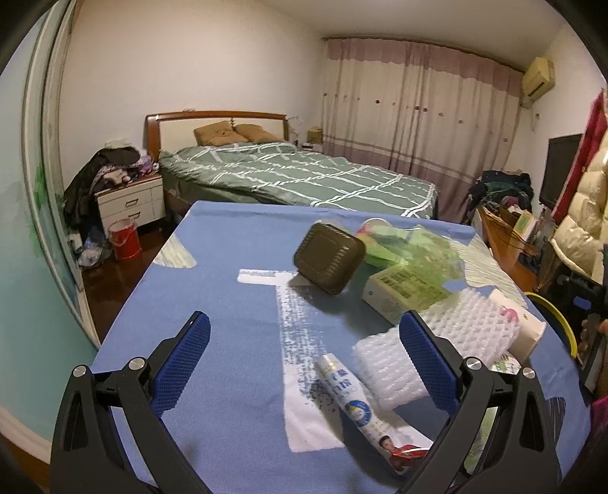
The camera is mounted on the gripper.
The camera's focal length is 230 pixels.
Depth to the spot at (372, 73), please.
Approximately 2.46 m.
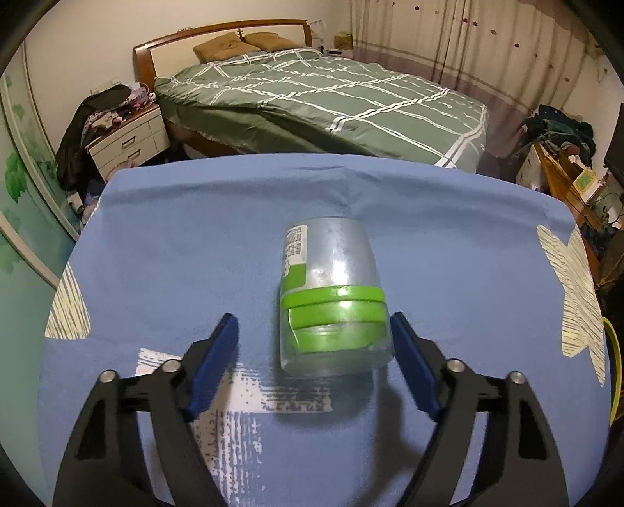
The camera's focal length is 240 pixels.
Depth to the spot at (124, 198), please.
Approximately 0.17 m.
